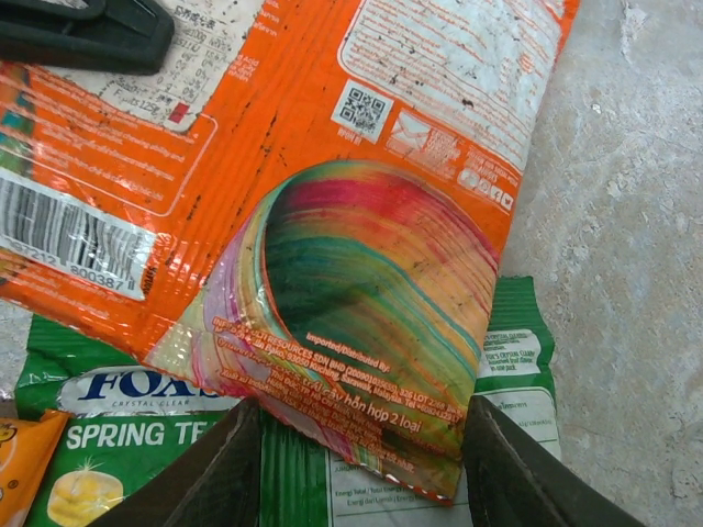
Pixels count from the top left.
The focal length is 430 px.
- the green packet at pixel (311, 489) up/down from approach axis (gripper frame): 1 centimetre down
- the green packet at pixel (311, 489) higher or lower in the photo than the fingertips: lower
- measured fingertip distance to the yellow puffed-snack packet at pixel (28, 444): 7 centimetres
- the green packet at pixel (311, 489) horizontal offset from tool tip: 1 centimetre to the left
